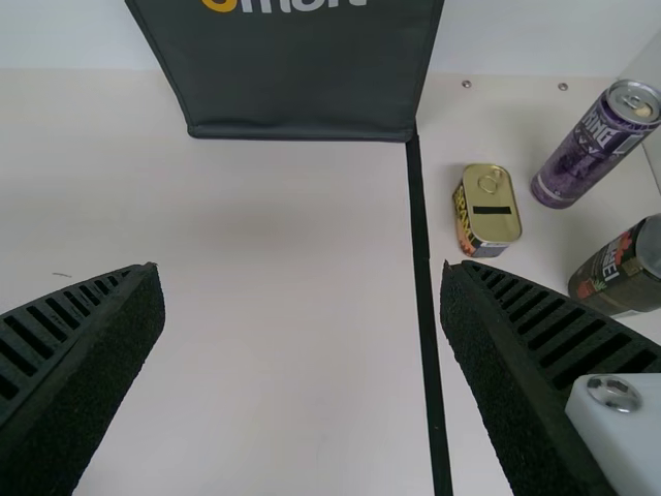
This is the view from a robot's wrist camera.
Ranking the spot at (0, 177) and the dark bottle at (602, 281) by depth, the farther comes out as the spot at (0, 177).
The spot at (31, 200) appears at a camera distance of 50 centimeters.
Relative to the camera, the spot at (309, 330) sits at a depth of 43 centimeters.
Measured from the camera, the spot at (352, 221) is 49 centimeters away.
